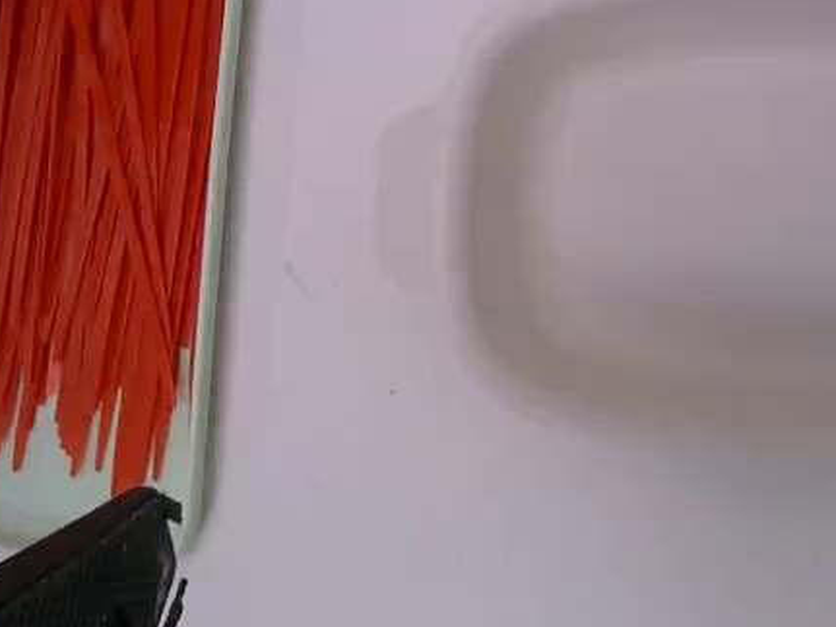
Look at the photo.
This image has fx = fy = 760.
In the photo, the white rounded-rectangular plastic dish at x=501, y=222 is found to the left of the gripper.
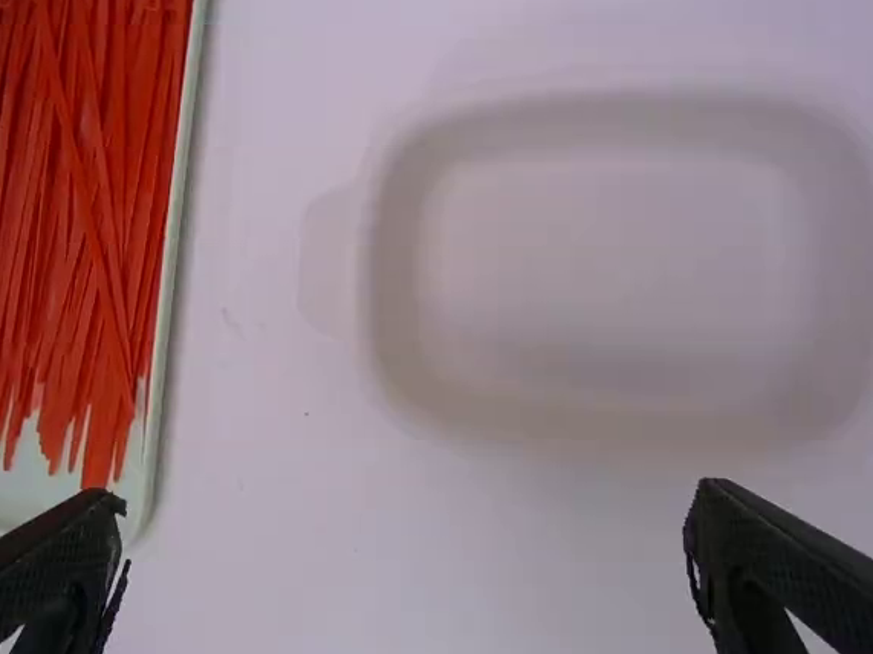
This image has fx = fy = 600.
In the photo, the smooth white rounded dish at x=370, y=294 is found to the left of the gripper.
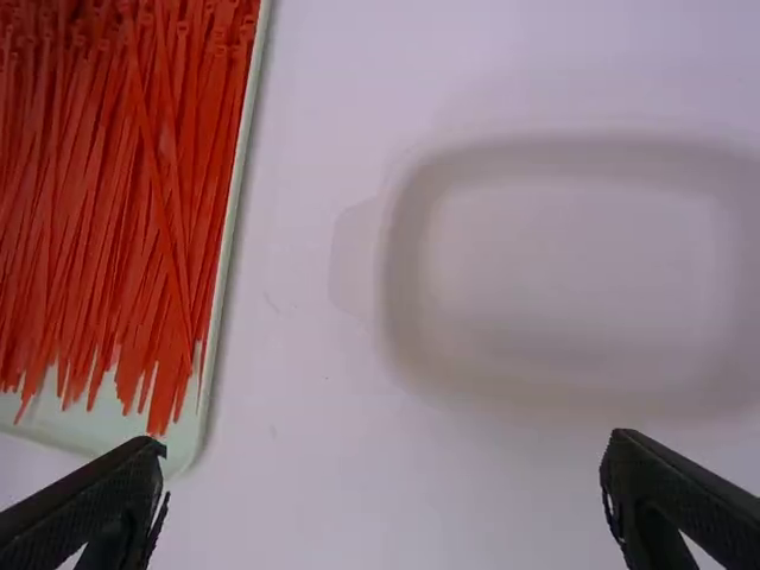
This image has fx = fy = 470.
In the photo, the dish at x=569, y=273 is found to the right of the gripper.
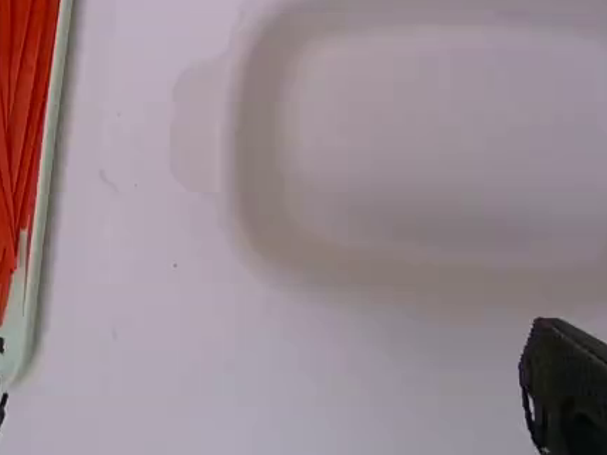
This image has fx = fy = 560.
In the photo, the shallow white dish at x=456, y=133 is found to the right of the gripper.
